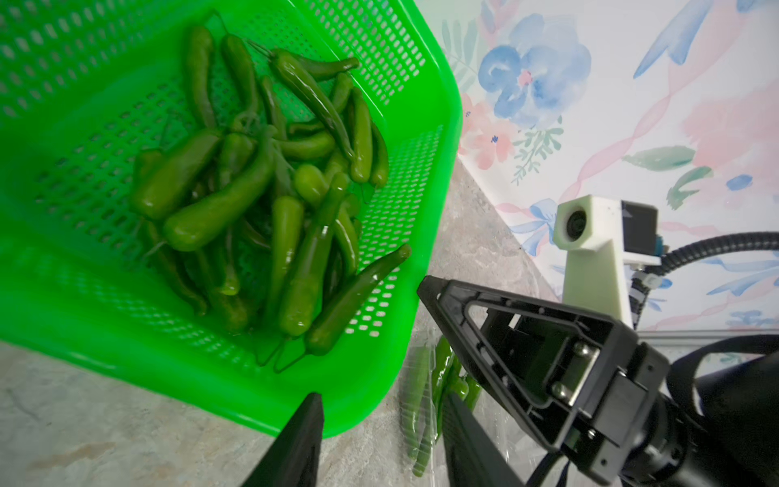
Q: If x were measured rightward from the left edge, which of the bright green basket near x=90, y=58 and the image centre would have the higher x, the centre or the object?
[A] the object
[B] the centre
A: [B]
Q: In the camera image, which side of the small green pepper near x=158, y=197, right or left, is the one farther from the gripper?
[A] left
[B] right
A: [A]
